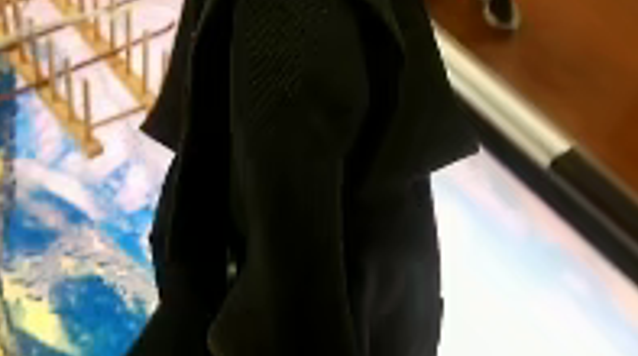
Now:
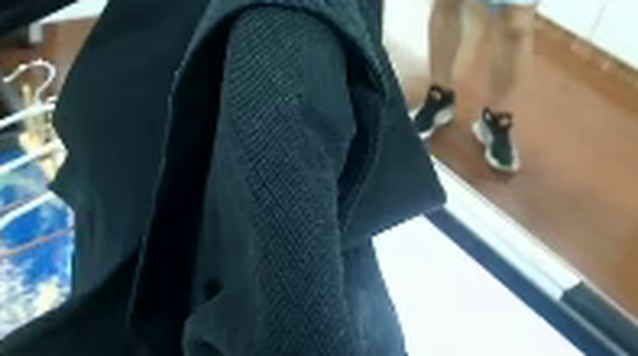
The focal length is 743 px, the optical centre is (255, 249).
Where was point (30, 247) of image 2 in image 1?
out of view
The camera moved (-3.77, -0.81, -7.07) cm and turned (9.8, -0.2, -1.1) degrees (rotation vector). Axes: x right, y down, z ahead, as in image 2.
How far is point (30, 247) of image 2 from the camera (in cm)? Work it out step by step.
In image 1: out of view, so can't triangulate
Depth by eye ≈ 98.9 cm
